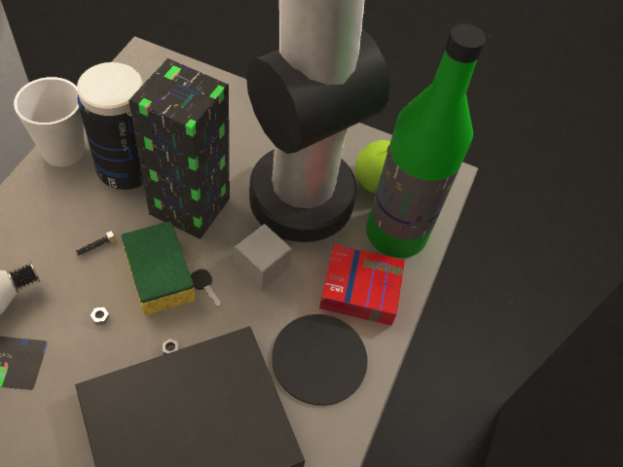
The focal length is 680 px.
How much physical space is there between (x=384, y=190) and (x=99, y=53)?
4.428 feet

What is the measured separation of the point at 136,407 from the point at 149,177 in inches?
9.65

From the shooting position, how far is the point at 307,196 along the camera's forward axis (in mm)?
775

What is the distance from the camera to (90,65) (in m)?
1.810

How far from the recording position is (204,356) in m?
0.697

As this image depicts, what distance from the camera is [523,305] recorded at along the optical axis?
1531mm

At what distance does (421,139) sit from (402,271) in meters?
0.176

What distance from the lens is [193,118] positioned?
0.645 m

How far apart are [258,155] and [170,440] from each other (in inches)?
15.04

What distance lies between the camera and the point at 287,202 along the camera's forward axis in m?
0.795

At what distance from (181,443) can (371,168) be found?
37.8cm

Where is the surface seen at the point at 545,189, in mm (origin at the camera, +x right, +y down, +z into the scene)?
(583, -111, 1722)

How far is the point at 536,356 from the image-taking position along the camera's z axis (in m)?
1.465

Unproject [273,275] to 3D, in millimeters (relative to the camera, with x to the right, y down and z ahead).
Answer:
(-43, 47, 763)

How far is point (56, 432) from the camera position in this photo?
0.662 metres

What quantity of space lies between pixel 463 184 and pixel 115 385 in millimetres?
492

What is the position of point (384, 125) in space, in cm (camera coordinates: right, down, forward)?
(19.2, -28.3, 179.1)

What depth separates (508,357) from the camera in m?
1.457
